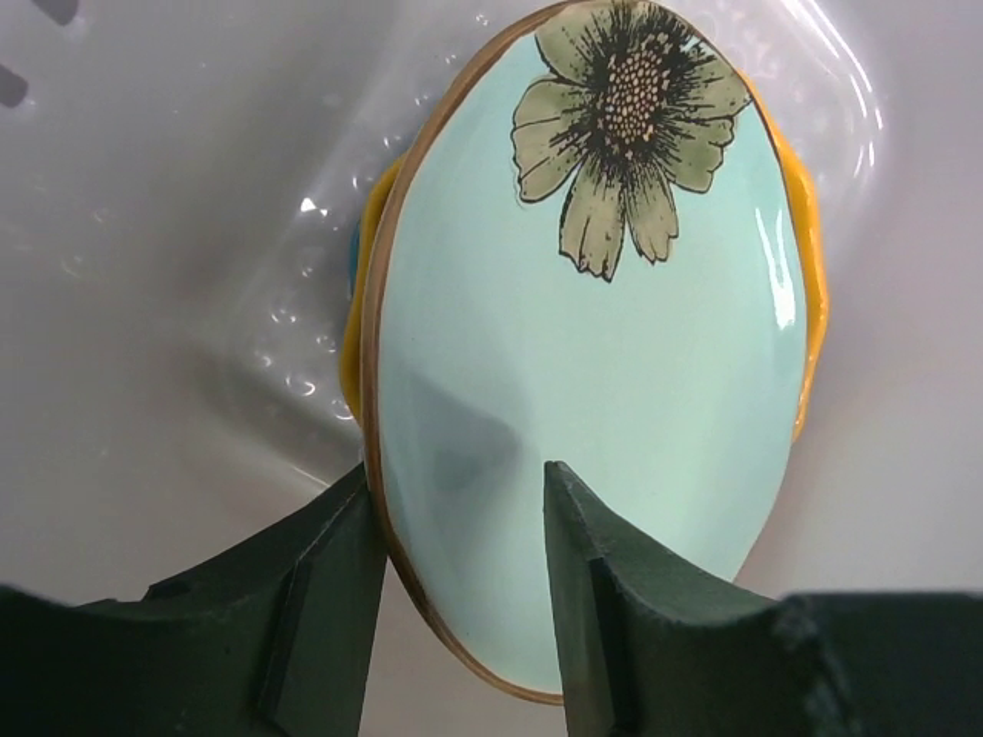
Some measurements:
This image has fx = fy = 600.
Find the distance between the pale green flower plate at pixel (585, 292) and the camera. In centimeters, please.
15.8
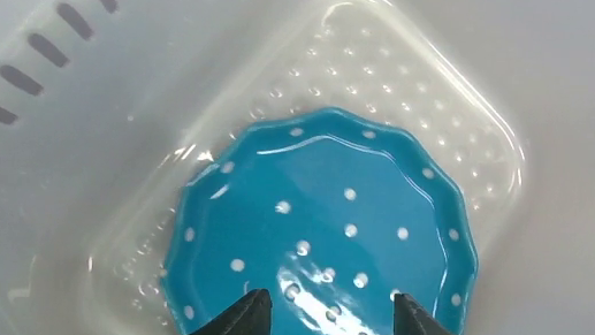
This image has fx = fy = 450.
Find the distance between the blue dotted plate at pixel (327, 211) and the camera. In centimeters, please.
27.5
